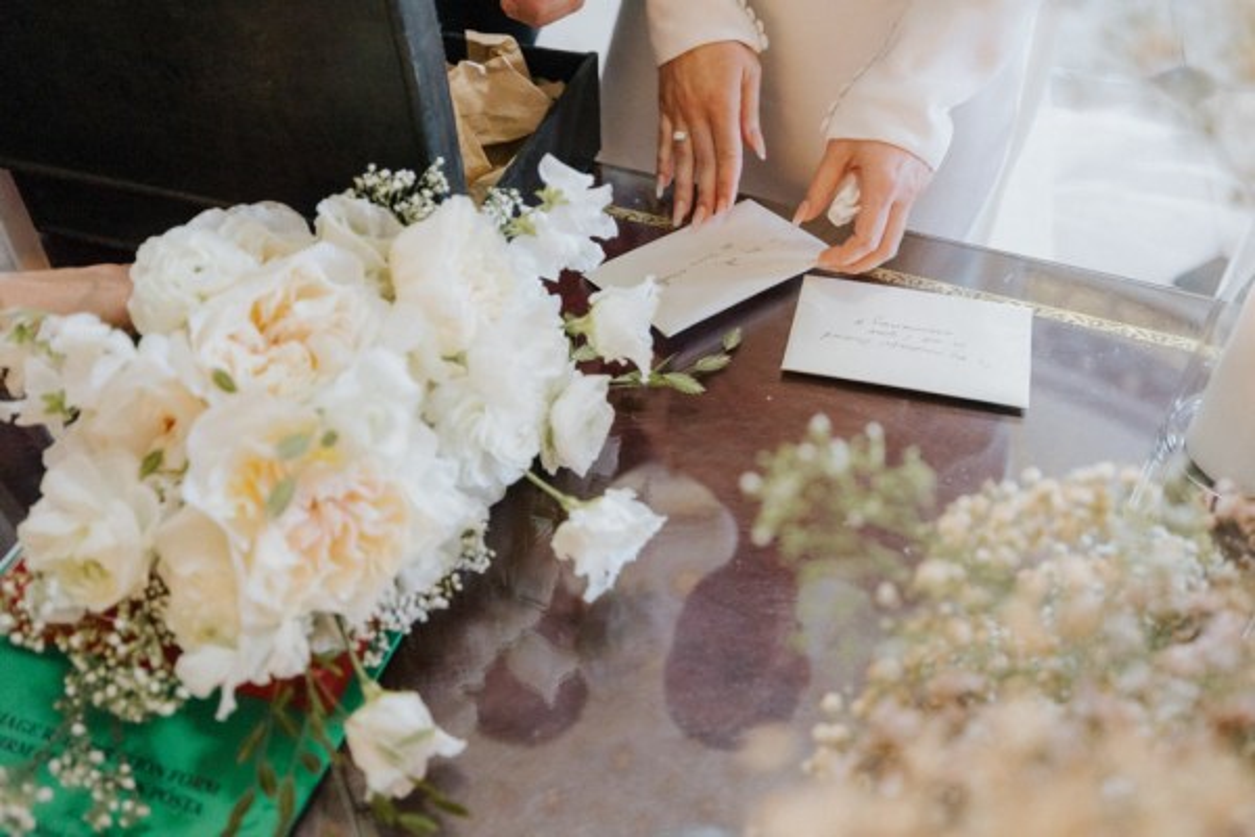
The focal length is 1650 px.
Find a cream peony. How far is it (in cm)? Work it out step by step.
Location: (298, 511)
Edges: (206, 413), (379, 597)
Size in the image = sqrt((379 - 206)^2 + (597 - 413)^2) = 253 px
True size: about 14.0 cm
Depth = focal length * true size / size in the image = 1650 * 14.0 / 253 = 91.3 cm
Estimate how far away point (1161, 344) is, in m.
1.221
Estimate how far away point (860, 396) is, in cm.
119.4
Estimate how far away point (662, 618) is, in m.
1.066
